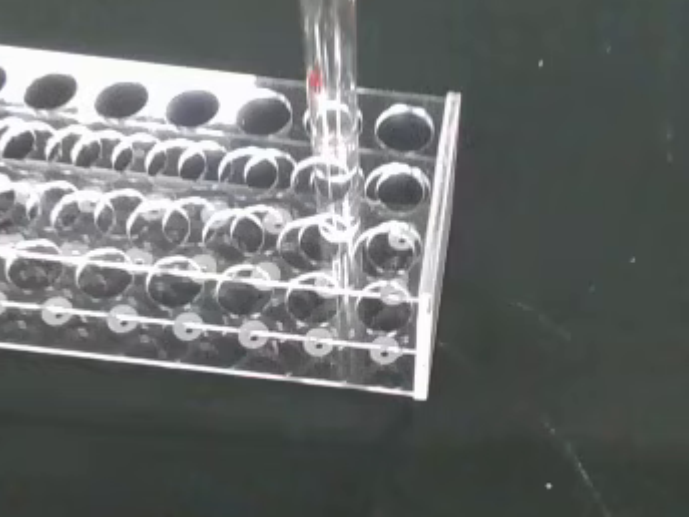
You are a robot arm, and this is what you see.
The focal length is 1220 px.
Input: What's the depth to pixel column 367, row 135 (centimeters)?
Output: 40.8 centimeters
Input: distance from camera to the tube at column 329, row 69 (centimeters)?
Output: 37.2 centimeters
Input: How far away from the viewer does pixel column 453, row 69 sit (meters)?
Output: 0.507 meters
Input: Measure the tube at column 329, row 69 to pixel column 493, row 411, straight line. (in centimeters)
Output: 13.5 centimeters
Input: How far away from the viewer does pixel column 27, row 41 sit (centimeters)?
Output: 51.8 centimeters
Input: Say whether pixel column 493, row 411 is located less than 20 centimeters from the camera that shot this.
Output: no
